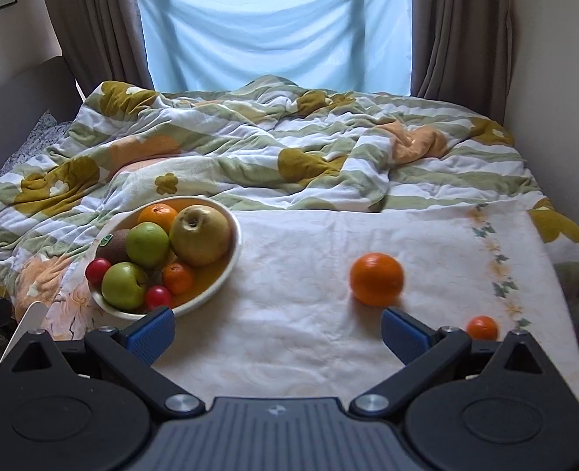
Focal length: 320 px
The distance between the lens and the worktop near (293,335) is 30.4 cm.
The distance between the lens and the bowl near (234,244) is 35.9 cm.
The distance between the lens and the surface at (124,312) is 30.5 cm.
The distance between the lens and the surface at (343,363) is 27.8 cm.
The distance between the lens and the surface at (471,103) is 120.6 cm.
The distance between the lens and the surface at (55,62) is 111.2 cm.
